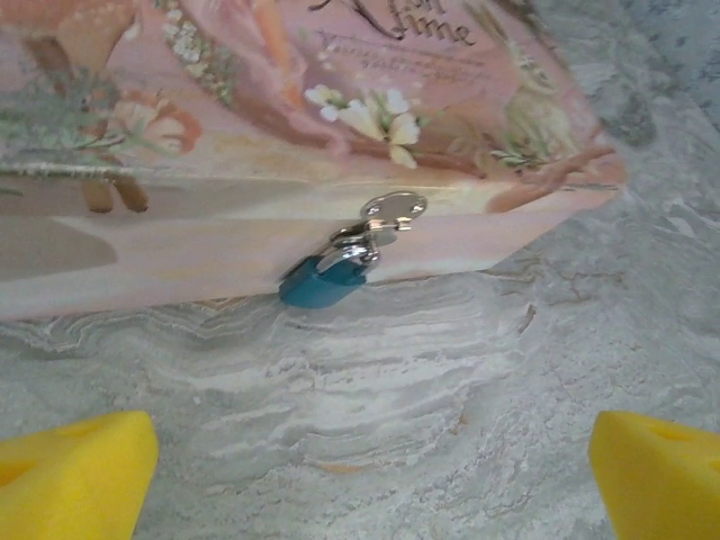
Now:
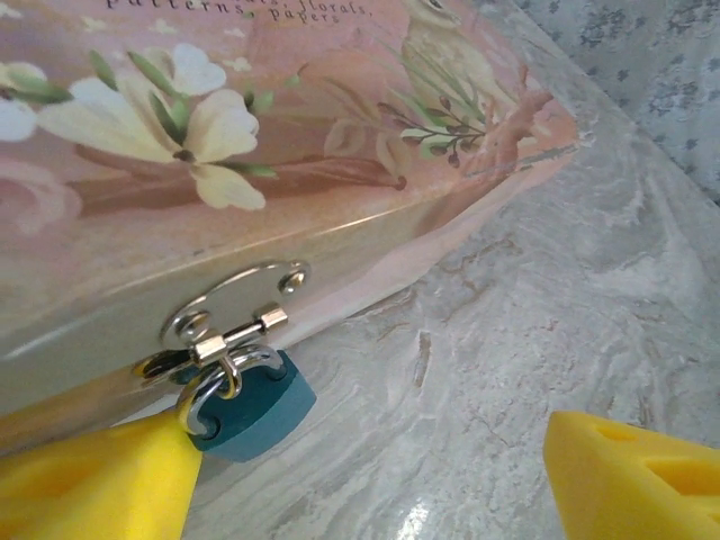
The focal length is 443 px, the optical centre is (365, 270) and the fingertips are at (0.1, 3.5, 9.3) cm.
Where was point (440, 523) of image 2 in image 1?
[510, 412]
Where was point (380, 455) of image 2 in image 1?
[484, 356]
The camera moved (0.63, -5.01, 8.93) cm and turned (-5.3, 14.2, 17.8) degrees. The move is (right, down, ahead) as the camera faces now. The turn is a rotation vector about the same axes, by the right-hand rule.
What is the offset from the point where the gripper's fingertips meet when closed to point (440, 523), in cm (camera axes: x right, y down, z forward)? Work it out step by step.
Match in image 1: (510, 412)
Lens distortion: small
Without the rotation = (510, 412) rotated by (5.3, -14.2, -17.8) degrees = (422, 331)
Shift in y = 331 − 523 = -192 px
Pixels from centre = 331 − 270 = 61 px
Depth = (focal length × move down − pixels from centre × move ahead) ÷ shift = (443 × (-5.01) − 61 × 8.93) ÷ (-192) = (-2219.43 − 544.73) ÷ (-192) = -2764.16 ÷ (-192) = 14.4 cm
Right of the camera = (x − centre x) × depth ÷ focal length = (440 − 365) × 14.4 ÷ 443 = 2.4 cm
Down from the camera = (y − centre y) × depth ÷ focal length = (523 − 270) × 14.4 ÷ 443 = 8.2 cm
Offset = (right, down, depth) − fingertips = (2.4, 8.2, 14.4) − (0.1, 3.5, 9.3) = (2.3, 4.7, 5.1) cm
Would the fingertips close on that exact spot? no
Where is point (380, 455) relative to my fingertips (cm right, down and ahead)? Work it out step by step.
Match in image 1: (484, 356)
Lens distortion: small
Without the rotation = (484, 356) rotated by (5.3, -14.2, -17.8) degrees = (386, 290)
Shift in y = 290 − 455 = -165 px
Pixels from centre = 290 − 270 = 20 px
Depth = (focal length × move down − pixels from centre × move ahead) ÷ shift = (443 × (-5.01) − 20 × 8.93) ÷ (-165) = (-2219.43 − 178.6) ÷ (-165) = -2398.03 ÷ (-165) = 14.5 cm
Right of the camera = (x − centre x) × depth ÷ focal length = (380 − 365) × 14.5 ÷ 443 = 0.5 cm
Down from the camera = (y − centre y) × depth ÷ focal length = (455 − 270) × 14.5 ÷ 443 = 6.1 cm
Offset = (right, down, depth) − fingertips = (0.5, 6.1, 14.5) − (0.1, 3.5, 9.3) = (0.4, 2.6, 5.2) cm
Would the fingertips close on that exact spot? no
